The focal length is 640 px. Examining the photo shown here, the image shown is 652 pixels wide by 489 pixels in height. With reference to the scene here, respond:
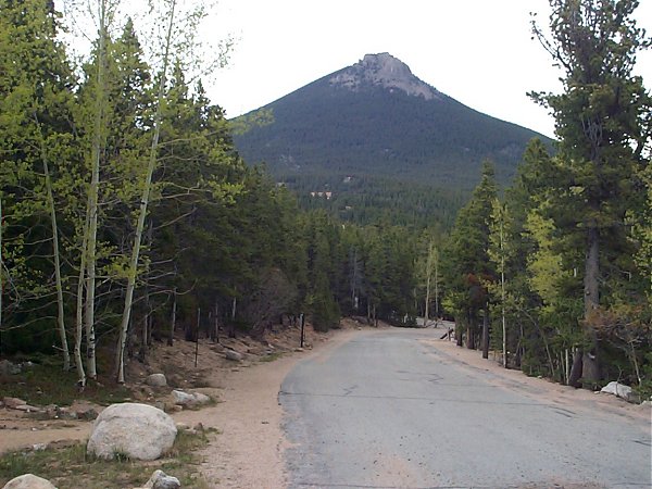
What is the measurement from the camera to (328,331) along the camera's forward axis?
62688 millimetres

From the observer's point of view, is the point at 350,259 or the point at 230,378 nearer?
the point at 230,378

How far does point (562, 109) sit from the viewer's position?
66.4ft

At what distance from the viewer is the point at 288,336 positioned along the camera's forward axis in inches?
1932

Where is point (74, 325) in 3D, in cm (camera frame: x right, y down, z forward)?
(-678, 218, 1734)

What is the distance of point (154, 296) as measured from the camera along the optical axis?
882 inches

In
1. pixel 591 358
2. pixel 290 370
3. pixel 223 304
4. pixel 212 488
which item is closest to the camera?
pixel 212 488

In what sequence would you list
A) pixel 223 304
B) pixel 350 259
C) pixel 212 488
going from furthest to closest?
pixel 350 259 > pixel 223 304 > pixel 212 488

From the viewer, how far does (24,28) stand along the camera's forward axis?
11438mm

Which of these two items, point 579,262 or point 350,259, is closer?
point 579,262

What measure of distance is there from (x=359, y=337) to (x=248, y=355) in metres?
24.8

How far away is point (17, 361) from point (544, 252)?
17776mm

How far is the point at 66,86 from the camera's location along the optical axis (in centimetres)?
1402

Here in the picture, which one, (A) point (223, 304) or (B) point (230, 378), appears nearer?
(B) point (230, 378)

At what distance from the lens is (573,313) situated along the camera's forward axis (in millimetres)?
20328

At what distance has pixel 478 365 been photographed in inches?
1193

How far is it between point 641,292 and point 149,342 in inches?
659

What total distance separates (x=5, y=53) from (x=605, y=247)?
57.3ft

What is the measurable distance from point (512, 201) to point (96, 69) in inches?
947

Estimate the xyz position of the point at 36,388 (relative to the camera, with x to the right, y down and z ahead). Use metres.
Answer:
(-6.33, 3.15, 14.08)

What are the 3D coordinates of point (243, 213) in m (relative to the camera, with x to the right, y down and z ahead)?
(-3.86, -1.46, 30.27)

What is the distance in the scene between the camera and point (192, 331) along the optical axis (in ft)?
103

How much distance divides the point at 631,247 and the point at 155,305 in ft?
50.5
